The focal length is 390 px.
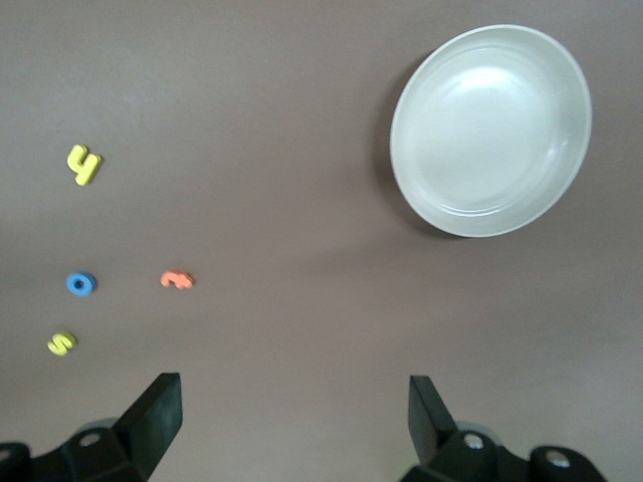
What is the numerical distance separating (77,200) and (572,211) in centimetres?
52.3

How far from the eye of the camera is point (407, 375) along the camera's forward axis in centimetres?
47.6

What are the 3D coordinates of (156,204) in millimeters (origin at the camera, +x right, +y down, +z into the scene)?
(-171, -39, 395)

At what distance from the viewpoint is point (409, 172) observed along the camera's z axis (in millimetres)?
391

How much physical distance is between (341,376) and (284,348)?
7.8 centimetres

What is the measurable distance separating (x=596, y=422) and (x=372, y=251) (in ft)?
1.31

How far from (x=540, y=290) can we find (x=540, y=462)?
1.344 feet

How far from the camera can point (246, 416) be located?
18.93 inches

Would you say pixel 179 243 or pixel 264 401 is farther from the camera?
pixel 264 401

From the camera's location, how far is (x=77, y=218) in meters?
0.39

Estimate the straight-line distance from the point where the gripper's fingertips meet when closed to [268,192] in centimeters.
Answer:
26.4

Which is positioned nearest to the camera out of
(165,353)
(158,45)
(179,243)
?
(158,45)

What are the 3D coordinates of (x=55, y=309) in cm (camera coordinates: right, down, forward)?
(-29.4, 7.4, 42.2)

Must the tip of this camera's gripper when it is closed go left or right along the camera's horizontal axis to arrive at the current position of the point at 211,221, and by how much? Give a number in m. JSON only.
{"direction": "left", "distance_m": 0.106}

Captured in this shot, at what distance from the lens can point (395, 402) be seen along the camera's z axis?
48.8cm

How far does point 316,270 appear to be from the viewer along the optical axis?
429mm

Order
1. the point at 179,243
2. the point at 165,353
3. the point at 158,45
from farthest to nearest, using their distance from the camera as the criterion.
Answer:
the point at 165,353, the point at 179,243, the point at 158,45

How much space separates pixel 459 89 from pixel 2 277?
1.666 feet

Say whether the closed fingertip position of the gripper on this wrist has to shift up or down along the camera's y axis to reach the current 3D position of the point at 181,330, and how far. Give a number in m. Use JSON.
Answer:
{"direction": "down", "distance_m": 0.041}

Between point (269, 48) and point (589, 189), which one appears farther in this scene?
point (589, 189)

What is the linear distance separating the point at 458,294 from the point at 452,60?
24.9 centimetres

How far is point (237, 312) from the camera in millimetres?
438

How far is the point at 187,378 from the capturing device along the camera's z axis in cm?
45.9

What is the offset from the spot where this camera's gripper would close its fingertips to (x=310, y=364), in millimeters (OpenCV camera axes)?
(-5, 85, 300)

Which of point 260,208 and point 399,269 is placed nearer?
point 260,208

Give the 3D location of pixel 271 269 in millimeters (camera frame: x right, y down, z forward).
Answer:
(-57, 30, 425)

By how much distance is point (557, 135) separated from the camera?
1.284 ft
